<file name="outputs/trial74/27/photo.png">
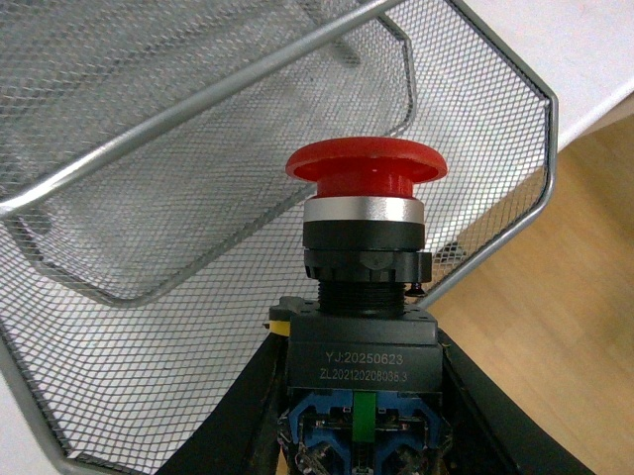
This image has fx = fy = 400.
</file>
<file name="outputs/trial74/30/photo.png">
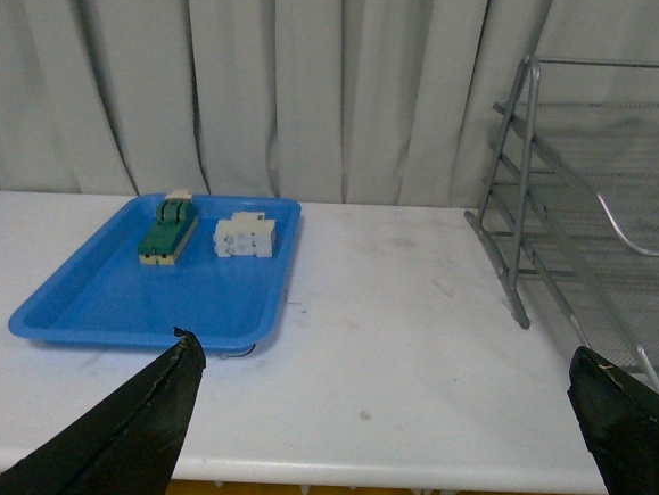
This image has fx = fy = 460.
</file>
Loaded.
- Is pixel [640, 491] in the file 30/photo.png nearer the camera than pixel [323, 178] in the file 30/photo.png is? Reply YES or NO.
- YES
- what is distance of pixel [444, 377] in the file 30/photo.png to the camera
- 44.0 cm
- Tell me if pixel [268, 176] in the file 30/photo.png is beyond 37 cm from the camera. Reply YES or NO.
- YES
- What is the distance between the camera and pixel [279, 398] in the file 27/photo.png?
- 8.0 cm
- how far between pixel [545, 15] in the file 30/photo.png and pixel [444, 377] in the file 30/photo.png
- 48.5 cm
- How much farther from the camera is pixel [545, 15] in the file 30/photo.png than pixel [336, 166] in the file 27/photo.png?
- 49.9 cm
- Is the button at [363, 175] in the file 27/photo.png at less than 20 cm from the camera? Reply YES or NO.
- YES
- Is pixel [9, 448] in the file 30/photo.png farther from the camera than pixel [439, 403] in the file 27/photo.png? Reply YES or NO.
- YES
